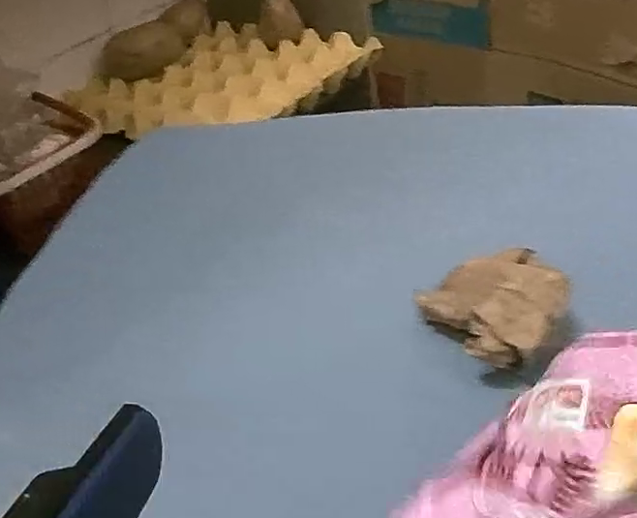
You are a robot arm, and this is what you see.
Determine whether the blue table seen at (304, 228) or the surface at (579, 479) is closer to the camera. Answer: the surface at (579, 479)
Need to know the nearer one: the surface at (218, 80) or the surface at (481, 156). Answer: the surface at (481, 156)
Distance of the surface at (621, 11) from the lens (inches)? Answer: around 20.6 inches
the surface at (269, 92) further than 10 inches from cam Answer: yes
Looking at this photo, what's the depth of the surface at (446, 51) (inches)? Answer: around 26.3 inches
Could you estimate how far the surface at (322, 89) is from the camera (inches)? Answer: around 24.7 inches
